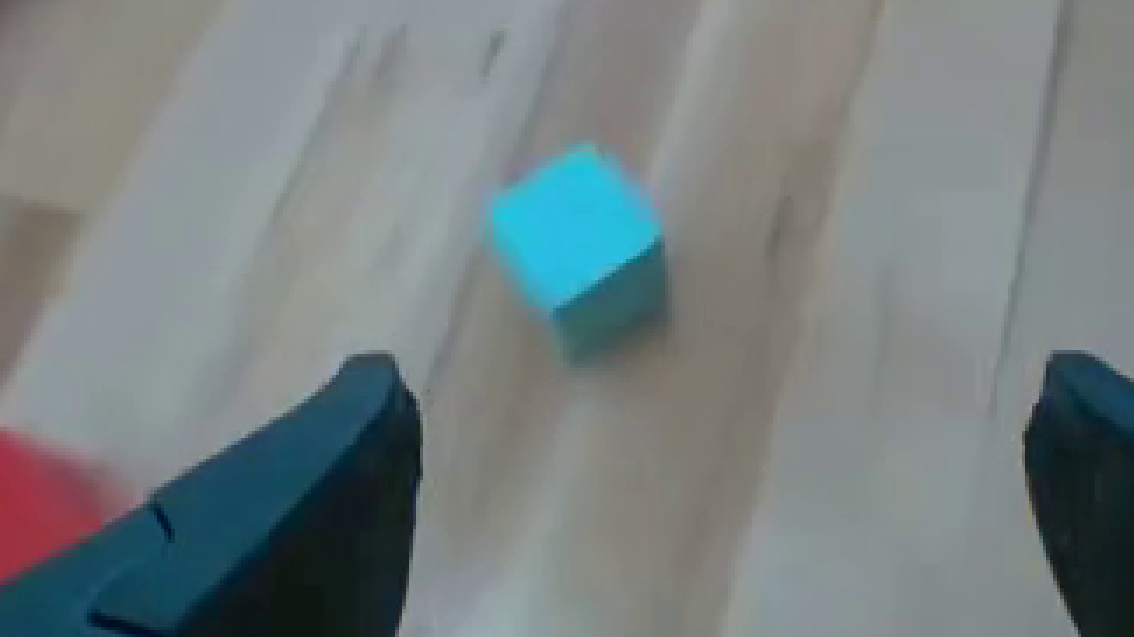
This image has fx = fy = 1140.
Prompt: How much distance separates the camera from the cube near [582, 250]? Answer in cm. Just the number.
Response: 24.0

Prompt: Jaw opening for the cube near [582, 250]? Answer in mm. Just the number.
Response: 33

